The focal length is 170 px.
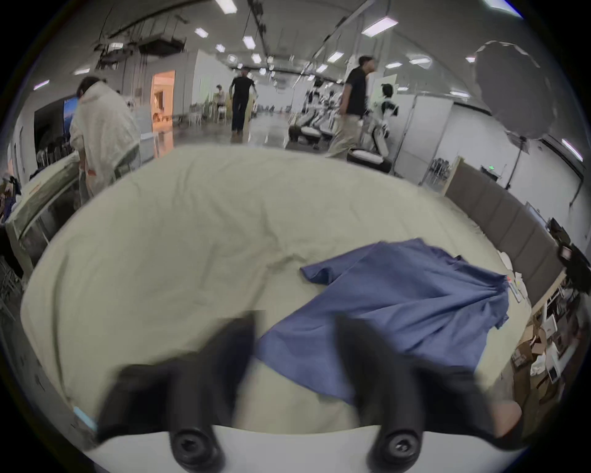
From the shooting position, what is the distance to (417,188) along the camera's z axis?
941 millimetres

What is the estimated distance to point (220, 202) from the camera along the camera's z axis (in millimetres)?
381

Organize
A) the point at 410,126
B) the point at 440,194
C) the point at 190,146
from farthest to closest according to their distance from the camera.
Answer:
the point at 410,126 → the point at 440,194 → the point at 190,146

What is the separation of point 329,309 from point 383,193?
60.8 centimetres

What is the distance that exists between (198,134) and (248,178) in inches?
177.82

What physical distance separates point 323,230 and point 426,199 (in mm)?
826

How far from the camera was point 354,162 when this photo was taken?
2.432 metres

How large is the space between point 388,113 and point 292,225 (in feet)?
8.628

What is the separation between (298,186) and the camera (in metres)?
0.522

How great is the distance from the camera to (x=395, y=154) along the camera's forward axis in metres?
3.038

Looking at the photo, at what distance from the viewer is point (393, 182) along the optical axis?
85.2 cm

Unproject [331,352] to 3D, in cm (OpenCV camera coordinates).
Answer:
(4.0, 13.2, 17.1)

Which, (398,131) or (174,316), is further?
(398,131)

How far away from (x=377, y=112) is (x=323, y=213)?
2642 millimetres

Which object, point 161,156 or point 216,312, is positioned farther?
point 161,156

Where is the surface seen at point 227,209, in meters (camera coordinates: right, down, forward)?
(-0.150, -0.062, 0.366)

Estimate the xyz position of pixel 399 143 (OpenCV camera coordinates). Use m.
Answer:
(2.134, -1.941, 2.851)

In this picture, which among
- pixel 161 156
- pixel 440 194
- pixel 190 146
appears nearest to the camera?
pixel 161 156

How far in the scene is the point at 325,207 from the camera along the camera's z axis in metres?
0.449

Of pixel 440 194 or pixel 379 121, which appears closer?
pixel 440 194

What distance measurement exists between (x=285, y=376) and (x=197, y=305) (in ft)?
0.450

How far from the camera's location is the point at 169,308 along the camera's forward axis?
17.6 cm

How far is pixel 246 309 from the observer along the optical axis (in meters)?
0.204
